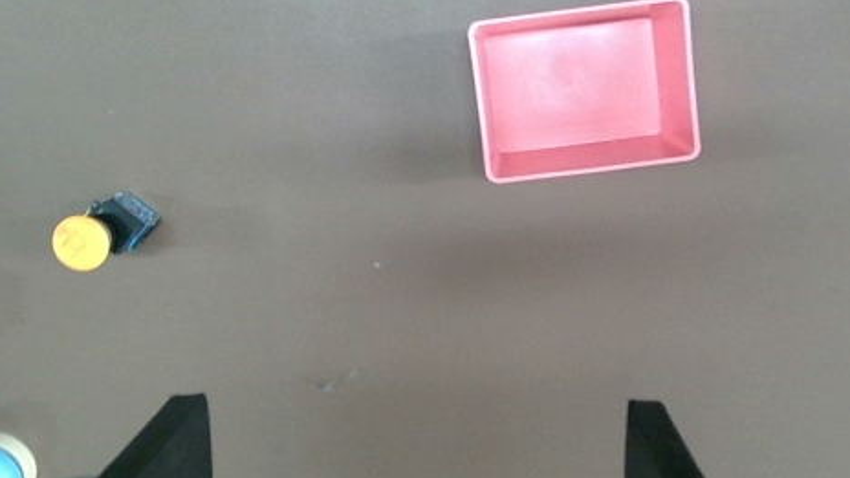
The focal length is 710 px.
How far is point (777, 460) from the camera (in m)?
0.578
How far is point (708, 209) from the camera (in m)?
0.548
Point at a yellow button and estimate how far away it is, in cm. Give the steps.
Position in the image: (83, 240)
Opposite edges: (52, 243), (110, 243)
Size in the image = 110 - 52 = 58 px
True size ≈ 4.1 cm
Distance = focal length × true size / size in the image = 710 × 4.1 / 58 = 50.2 cm
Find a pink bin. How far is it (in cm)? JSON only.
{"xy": [583, 88], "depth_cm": 53.5}
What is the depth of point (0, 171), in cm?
55.3
